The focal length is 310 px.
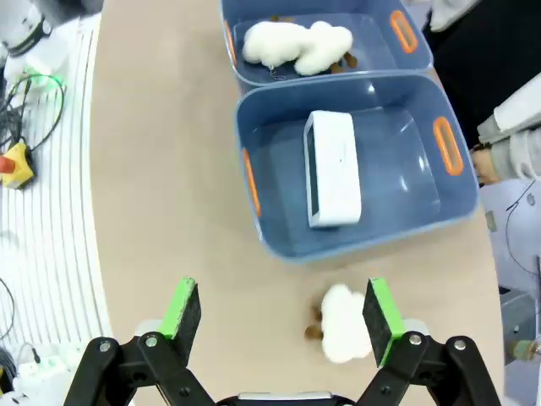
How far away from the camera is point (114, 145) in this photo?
415 mm

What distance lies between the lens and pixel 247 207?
1.325ft

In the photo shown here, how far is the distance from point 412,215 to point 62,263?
25.57 inches

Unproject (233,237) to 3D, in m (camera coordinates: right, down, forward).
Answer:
(-0.050, 0.038, 0.397)

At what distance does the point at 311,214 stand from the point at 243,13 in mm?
339

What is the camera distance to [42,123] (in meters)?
0.578

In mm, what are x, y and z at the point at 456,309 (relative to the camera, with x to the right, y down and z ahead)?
(277, 152, 385)

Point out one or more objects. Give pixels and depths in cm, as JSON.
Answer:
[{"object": "plush sheep", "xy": [343, 321], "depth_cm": 33.9}]

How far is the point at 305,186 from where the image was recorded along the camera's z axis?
1.321 ft

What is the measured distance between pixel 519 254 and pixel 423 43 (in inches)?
60.38

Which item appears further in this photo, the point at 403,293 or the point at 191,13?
the point at 191,13

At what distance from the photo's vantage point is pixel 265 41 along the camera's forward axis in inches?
15.38

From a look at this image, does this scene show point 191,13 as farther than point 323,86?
Yes

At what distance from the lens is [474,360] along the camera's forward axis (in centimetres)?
7.6

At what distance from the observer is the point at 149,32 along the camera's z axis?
45.3 cm

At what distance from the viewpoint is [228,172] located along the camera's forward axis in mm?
412

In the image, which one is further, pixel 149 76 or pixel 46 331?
pixel 46 331

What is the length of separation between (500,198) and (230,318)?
1613 millimetres
